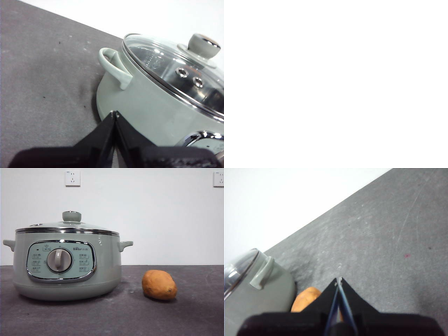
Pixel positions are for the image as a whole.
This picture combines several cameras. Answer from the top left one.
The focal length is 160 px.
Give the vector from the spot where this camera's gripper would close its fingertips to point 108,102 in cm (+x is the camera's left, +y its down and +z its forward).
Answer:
(0.9, 0.1, 11.0)

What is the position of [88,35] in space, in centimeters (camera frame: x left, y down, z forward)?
(10.1, -18.8, 61.3)

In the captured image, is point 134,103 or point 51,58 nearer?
point 134,103

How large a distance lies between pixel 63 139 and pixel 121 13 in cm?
62.6

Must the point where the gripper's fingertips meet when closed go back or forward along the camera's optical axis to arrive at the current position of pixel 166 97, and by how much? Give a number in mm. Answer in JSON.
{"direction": "forward", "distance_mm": 45}

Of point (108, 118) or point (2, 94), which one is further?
point (2, 94)

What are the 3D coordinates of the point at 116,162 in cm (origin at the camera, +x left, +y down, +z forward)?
(-0.4, 11.4, 23.3)

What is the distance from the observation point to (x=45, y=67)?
13.59 inches

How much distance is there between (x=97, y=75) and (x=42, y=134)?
210mm

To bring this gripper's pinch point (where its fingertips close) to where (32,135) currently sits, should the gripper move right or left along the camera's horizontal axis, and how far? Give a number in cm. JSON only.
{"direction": "left", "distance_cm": 11.2}

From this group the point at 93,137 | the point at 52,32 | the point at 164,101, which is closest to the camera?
the point at 93,137

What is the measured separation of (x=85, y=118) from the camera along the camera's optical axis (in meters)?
0.278

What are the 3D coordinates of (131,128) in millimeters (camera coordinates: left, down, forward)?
(-10, 27, 98)

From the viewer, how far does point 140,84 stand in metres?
0.196

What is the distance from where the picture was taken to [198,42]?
0.795 ft

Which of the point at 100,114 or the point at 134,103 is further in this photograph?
the point at 100,114

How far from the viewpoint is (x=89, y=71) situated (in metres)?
0.408

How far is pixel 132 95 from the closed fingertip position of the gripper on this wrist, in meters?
0.076

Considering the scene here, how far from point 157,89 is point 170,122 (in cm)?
4.1

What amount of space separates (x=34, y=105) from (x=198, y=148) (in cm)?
25.5

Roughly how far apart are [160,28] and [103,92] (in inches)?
25.06

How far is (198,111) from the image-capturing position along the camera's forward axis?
0.171 metres

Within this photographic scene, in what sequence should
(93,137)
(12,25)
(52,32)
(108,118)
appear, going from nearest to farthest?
(93,137), (108,118), (12,25), (52,32)

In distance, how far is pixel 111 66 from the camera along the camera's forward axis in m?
0.197

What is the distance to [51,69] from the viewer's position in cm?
34.9

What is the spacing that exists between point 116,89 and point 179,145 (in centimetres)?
10.4

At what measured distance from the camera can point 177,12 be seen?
2.435 ft
